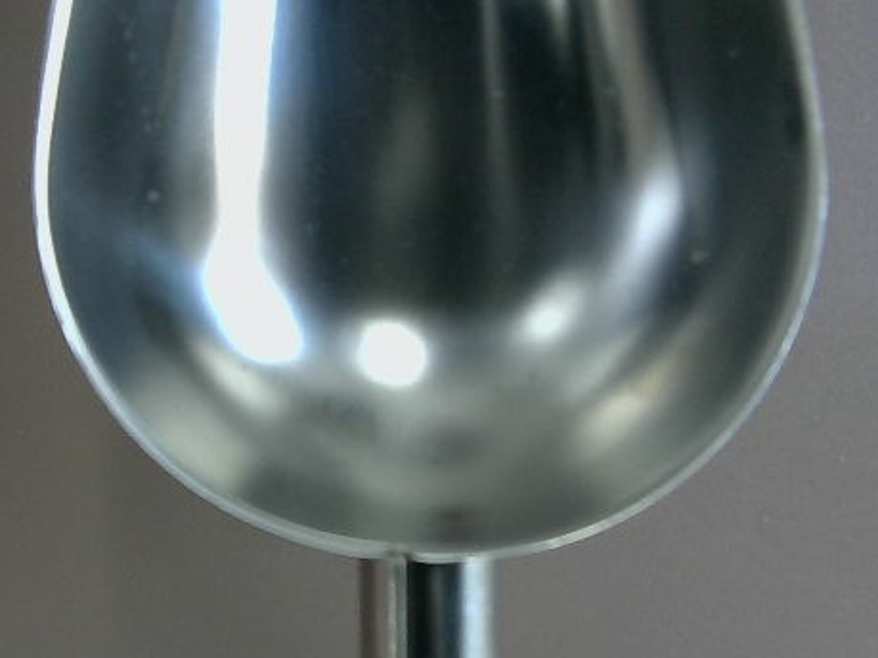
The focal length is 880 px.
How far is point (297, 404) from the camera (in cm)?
12.7
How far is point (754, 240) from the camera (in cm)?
12.6
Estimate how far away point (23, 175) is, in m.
0.226
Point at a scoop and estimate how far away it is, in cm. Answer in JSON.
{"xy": [433, 236], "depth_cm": 13.5}
